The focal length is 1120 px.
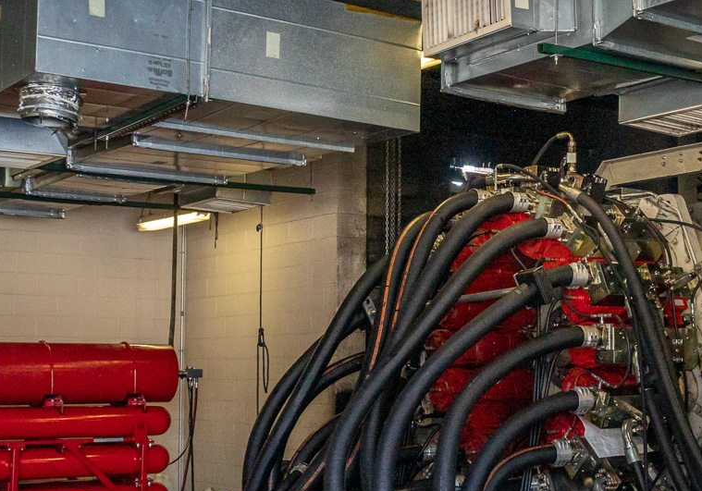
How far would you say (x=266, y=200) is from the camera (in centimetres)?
878

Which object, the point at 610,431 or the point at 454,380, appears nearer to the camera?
the point at 610,431

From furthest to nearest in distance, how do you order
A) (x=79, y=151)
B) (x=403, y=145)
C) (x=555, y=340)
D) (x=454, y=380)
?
(x=403, y=145) → (x=79, y=151) → (x=454, y=380) → (x=555, y=340)

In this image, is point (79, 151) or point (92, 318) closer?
point (79, 151)

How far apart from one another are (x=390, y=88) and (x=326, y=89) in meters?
0.42

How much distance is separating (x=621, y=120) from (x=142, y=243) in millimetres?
6309

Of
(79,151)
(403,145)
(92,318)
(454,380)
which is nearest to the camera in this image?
(454,380)

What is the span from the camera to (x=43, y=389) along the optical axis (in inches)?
236

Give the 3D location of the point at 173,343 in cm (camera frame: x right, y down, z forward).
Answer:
(-167, 93, 1072)

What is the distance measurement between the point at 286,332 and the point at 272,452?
3261 millimetres

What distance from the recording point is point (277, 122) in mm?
6184

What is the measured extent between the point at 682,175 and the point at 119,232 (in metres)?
6.14

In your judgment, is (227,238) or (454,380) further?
(227,238)

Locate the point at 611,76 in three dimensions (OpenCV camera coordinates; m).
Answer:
(1.25, -0.81, 5.32)

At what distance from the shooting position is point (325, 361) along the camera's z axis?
5958 mm

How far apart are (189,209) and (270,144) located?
2.64m

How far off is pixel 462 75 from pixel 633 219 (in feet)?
3.61

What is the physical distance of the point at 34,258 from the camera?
10.4 m

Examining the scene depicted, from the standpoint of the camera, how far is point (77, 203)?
9.67 m

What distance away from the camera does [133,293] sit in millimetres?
10888

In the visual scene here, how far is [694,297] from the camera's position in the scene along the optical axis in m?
5.34

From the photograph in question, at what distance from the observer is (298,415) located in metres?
5.86

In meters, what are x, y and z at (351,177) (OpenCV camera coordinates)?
(0.00, -0.52, 8.55)
